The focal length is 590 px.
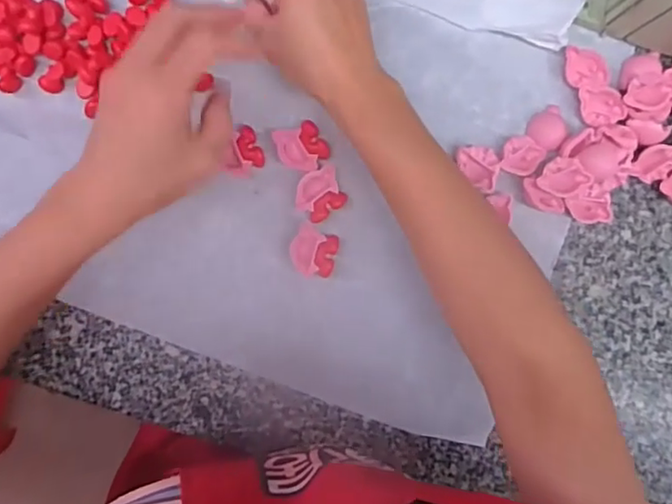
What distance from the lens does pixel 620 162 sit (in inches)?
17.23

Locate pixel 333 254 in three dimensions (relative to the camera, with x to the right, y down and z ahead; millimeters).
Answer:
(-2, 2, 426)

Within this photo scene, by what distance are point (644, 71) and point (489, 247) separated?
209 mm

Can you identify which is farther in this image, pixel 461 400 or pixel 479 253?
pixel 461 400

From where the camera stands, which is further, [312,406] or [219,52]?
[312,406]

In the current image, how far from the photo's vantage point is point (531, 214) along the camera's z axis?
0.454m

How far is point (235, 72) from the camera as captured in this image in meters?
0.438

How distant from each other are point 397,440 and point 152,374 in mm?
191

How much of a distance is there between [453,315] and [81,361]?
27.2cm

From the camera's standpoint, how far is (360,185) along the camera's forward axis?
1.439 ft

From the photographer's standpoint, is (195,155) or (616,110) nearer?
(195,155)

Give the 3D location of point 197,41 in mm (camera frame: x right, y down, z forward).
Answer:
(-76, -115, 318)

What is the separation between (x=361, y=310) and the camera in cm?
44.3

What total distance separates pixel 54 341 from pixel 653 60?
49.2 centimetres

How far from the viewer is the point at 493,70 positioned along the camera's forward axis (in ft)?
1.453

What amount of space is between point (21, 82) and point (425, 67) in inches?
11.63

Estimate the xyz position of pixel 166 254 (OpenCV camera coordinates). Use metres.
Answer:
(-0.127, 0.002, 0.436)

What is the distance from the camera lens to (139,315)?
1.416ft

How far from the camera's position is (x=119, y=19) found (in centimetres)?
41.0

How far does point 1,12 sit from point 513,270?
37.9 centimetres

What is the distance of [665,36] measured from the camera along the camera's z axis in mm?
444
